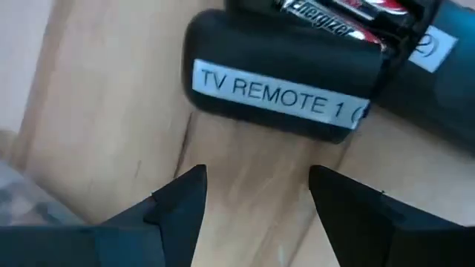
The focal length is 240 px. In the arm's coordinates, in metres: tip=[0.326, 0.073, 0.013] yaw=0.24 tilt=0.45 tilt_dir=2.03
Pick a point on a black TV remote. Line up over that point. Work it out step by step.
Black TV remote: at (278, 96)
Where the gripper would land: (261, 177)
Error right in the image ≈ 0.007 m
Error up in the image ≈ 0.029 m
Image right, in the arm's axes = (cos(yaw), sin(yaw)) = (cos(0.24), sin(0.24)) = (0.971, 0.238)
Image up, in the arm's axes = (-sin(yaw), cos(yaw)) = (-0.238, 0.971)
Move = error right · image right + error up · image up = 0.007 · (0.971, 0.238) + 0.029 · (-0.238, 0.971) = (0.000, 0.030) m
Goal = tip + move = (0.326, 0.073) + (0.000, 0.030) = (0.326, 0.103) m
Length of the move = √(0.000² + 0.030²) = 0.030 m
Lined up already (within 0.02 m)? 0.030 ≥ 0.02, so no
